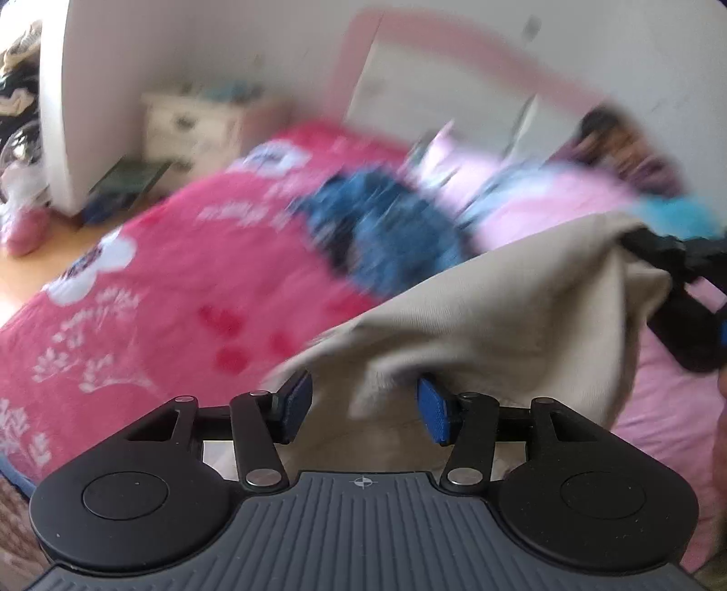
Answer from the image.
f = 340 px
| real distance the spot at <209, 359> to the pink bed at <150, 291> | 13.9 cm. |
| the spot at <103, 375> depth from viewpoint | 28.4 cm. |
| extra depth of the spot at <117, 115> over the pink bed at <150, 291> | 58.9 cm. |
| the spot at <582, 451> to the spot at <221, 147> straight line | 115.3 cm. |
| the spot at <209, 359> distance from viewpoint | 34.9 cm. |
| the spot at <94, 377> depth estimate | 27.7 cm. |
| range to the spot at <582, 451> | 6.1 cm. |
| shallower of the spot at <221, 147> and the spot at <461, 493> | The spot at <461, 493>. |
